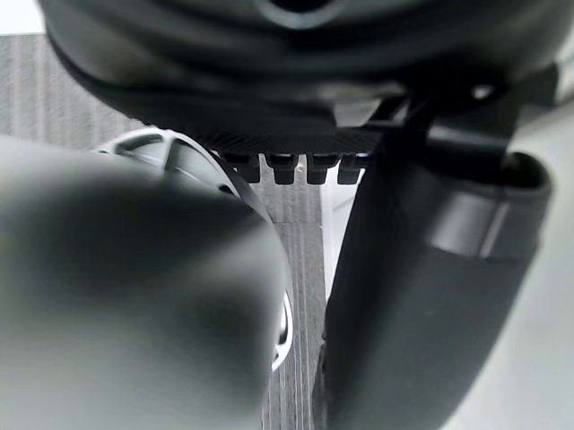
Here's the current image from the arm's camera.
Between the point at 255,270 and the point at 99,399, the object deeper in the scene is the point at 255,270.
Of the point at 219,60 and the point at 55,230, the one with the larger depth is the point at 55,230.
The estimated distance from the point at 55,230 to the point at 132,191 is 3.7 centimeters.
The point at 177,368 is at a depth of 6.8 centimeters.
